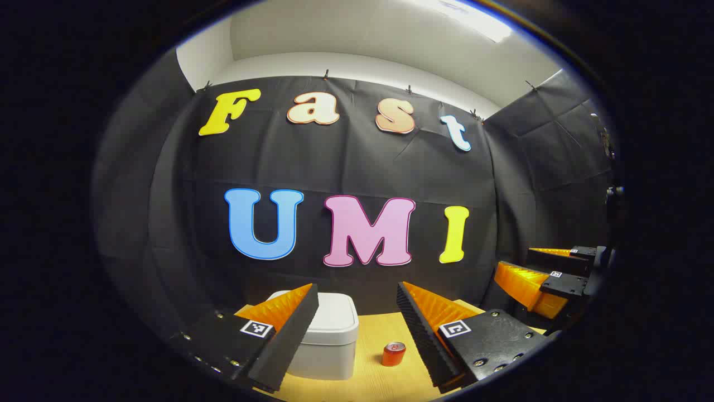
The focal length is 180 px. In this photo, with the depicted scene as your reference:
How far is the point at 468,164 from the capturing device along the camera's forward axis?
0.786 meters

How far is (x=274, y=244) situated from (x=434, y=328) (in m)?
0.677

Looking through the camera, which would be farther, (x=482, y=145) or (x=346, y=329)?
(x=482, y=145)

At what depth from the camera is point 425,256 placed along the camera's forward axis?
71.4cm

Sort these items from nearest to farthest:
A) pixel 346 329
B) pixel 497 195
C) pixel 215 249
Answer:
pixel 346 329, pixel 215 249, pixel 497 195

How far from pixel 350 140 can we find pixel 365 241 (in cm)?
47.7

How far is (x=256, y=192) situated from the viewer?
2.061ft

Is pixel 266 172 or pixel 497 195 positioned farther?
pixel 497 195

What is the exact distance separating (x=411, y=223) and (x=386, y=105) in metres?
0.666

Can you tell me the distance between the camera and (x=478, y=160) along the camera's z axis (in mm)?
801

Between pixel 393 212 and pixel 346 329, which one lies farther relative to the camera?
pixel 393 212

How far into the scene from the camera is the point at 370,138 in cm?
72.9

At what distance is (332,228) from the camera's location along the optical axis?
0.670 metres

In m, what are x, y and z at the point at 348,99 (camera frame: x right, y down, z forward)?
(-0.043, -0.592, 0.738)

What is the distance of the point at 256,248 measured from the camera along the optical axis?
617 millimetres

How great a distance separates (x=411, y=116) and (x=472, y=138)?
40.2cm

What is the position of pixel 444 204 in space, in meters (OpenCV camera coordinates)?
(0.397, -0.007, 0.743)

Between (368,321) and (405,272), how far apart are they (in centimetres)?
30.9

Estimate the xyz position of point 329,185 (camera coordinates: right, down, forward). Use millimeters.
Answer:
(-109, -89, 682)

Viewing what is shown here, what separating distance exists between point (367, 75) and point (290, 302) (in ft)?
4.426

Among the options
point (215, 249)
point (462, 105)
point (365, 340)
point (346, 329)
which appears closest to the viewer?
point (346, 329)

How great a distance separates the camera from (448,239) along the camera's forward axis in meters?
0.731

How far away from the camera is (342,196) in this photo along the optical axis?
2.225 ft
